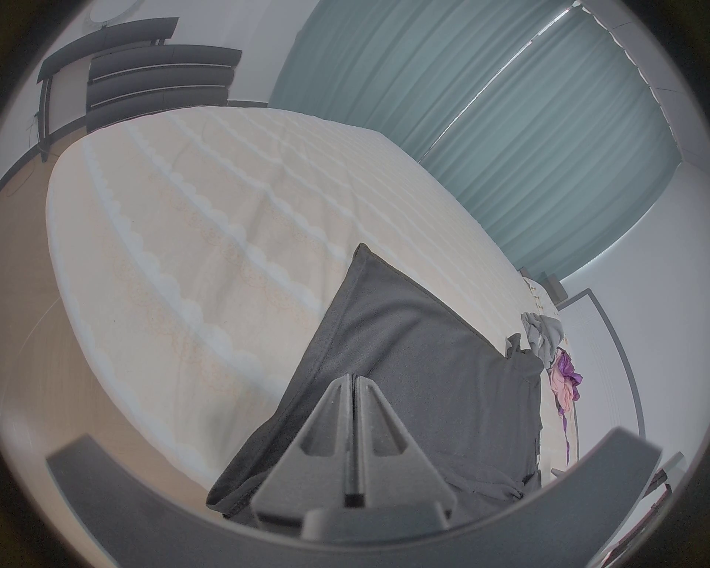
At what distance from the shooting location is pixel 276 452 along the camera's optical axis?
0.093 meters

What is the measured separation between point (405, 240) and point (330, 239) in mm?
166

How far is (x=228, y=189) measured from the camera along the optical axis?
18.4 centimetres

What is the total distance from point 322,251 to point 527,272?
201.6 cm

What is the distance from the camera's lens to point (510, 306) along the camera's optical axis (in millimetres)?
552

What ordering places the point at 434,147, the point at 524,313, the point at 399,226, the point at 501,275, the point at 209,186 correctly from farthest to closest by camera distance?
the point at 434,147 > the point at 501,275 > the point at 524,313 > the point at 399,226 > the point at 209,186

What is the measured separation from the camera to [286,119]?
395mm

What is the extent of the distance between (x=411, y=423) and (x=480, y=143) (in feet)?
5.610

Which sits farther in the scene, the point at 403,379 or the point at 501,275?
the point at 501,275

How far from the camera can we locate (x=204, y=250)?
0.453 feet

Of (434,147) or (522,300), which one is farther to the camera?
(434,147)

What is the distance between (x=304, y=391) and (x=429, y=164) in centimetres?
165.4

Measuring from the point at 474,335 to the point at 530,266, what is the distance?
181.2cm

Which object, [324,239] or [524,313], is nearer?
[324,239]

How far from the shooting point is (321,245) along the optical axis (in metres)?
0.218

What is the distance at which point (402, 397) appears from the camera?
16.4cm

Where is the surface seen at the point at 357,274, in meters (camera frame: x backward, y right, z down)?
(-0.220, 0.004, -0.012)

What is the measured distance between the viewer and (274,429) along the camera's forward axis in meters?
0.102

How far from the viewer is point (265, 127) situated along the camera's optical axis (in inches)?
12.31

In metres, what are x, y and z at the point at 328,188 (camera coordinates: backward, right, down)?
(-0.295, -0.042, -0.158)

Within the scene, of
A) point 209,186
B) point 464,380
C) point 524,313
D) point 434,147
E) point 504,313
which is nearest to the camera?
point 209,186

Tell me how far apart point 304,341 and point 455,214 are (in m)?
0.867

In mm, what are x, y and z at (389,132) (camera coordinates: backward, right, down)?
(-1268, 283, -1218)
